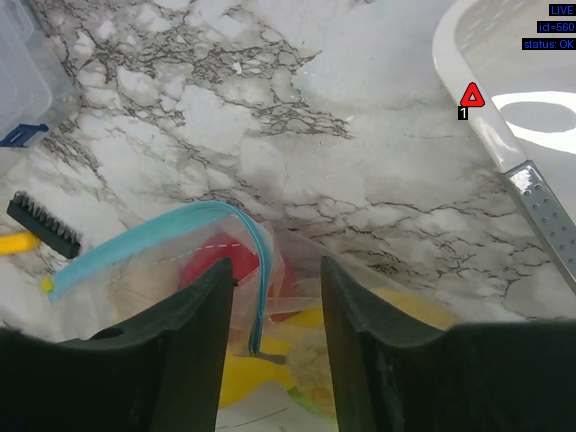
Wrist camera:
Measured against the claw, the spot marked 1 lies right.
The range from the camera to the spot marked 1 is 13.5 centimetres.
